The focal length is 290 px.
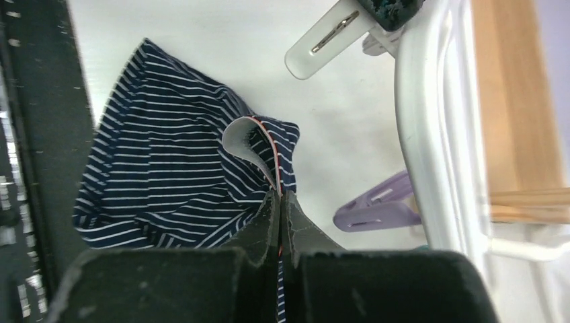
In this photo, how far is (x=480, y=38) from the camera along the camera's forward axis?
18.17 inches

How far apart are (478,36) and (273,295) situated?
0.56m

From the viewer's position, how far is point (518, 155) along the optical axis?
1.413ft

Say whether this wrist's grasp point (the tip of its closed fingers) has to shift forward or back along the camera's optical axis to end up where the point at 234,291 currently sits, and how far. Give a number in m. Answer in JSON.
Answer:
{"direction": "back", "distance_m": 0.116}

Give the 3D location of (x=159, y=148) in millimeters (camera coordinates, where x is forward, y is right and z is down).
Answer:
(221, -95, -11)

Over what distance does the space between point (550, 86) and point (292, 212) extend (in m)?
0.52

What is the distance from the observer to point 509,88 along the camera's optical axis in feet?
1.50

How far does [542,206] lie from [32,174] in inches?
17.81

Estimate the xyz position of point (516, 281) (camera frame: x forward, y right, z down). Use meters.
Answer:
(0.395, 0.319, 0.163)

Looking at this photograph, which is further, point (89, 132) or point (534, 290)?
point (534, 290)

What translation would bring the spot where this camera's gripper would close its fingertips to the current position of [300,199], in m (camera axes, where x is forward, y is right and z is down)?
(0.124, 0.017, 0.018)

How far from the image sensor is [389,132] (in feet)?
1.12

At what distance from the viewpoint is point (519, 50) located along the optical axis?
1.504ft

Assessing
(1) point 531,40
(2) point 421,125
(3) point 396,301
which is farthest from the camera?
(1) point 531,40

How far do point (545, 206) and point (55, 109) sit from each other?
0.45 meters

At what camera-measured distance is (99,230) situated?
0.17m

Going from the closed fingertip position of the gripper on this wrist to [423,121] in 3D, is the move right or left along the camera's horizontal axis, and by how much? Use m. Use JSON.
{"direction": "right", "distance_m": 0.048}

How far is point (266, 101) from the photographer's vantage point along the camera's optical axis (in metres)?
0.28

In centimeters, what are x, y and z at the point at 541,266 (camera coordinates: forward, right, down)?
(40.6, 36.3, 14.7)

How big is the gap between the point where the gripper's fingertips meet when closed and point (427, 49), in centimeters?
9.1

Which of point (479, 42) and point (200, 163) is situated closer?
point (200, 163)

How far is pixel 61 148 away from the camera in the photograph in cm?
20.3

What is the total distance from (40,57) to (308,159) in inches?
8.89

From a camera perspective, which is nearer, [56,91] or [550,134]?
[56,91]

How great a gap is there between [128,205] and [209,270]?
202mm

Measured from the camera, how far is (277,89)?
0.28 metres

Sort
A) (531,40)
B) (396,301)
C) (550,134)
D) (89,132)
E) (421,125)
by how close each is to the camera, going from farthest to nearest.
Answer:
(531,40), (550,134), (89,132), (421,125), (396,301)
